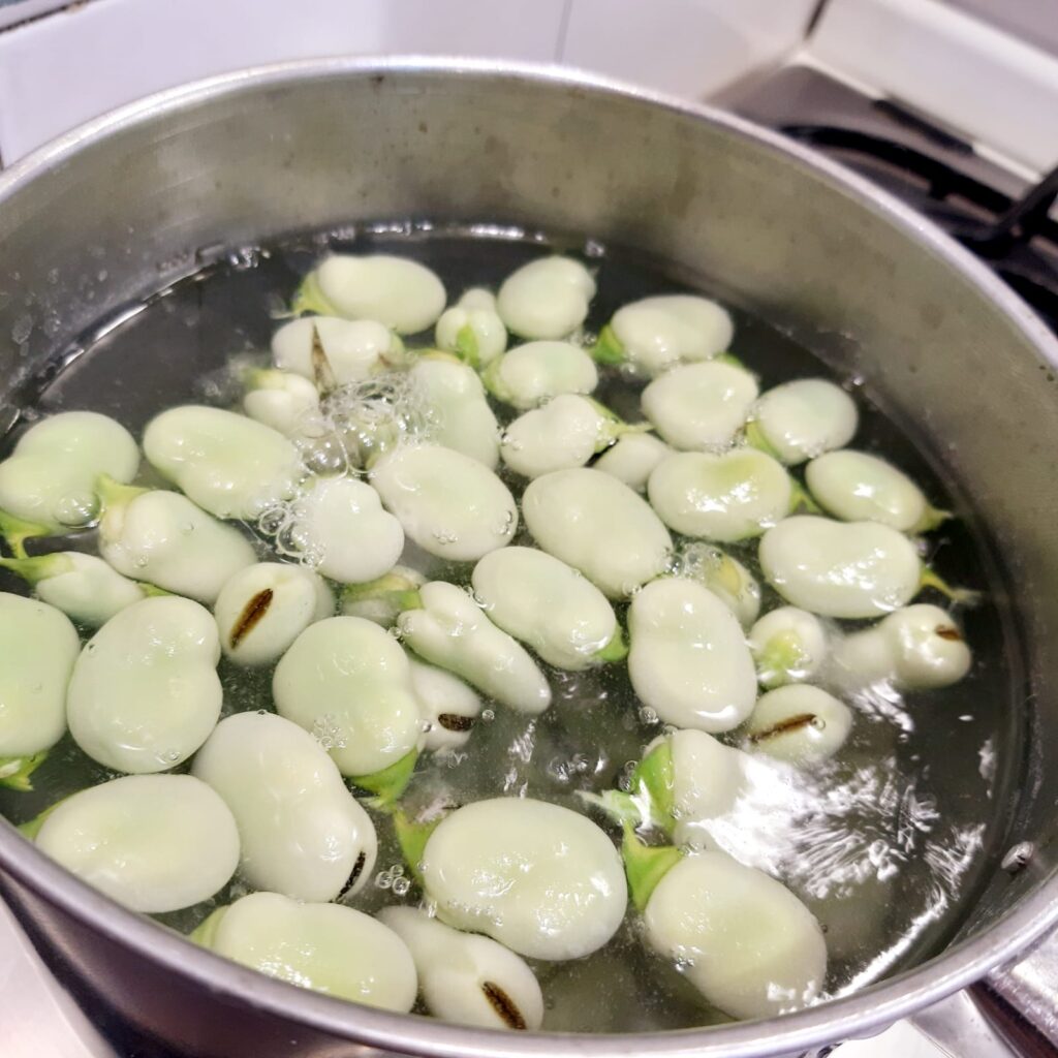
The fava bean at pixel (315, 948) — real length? In the real world, the longest dimension of the fava bean at pixel (315, 948) is about 2.4 cm.
